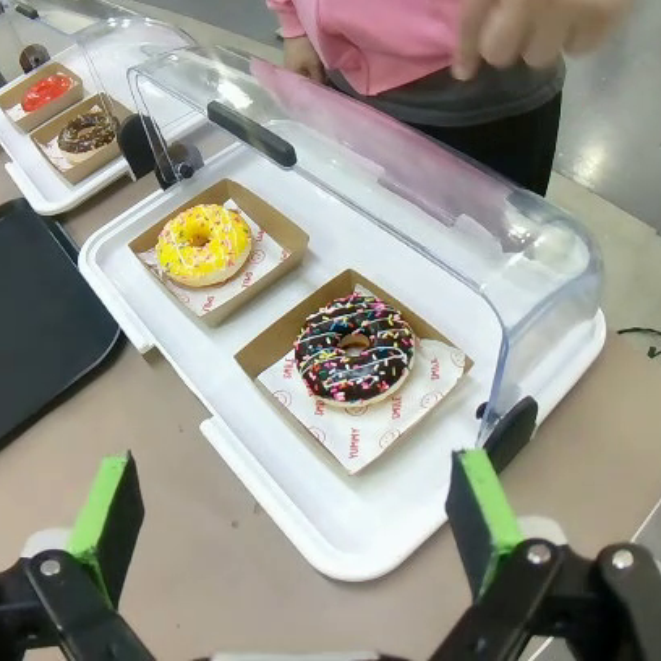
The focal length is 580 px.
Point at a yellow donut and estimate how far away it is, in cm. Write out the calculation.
Position in the image: (203, 247)
Edges: (156, 252), (250, 238)
Size in pixels = √((250 - 156)² + (252 - 238)²) = 95 px
Real size ≈ 9.4 cm
Depth = focal length × real size / size in pixels = 580 × 9.4 / 95 = 57.4 cm
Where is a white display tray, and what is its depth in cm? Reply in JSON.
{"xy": [358, 524], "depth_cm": 38.4}
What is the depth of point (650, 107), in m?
1.73
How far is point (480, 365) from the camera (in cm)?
44.0
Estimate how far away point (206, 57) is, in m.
0.50
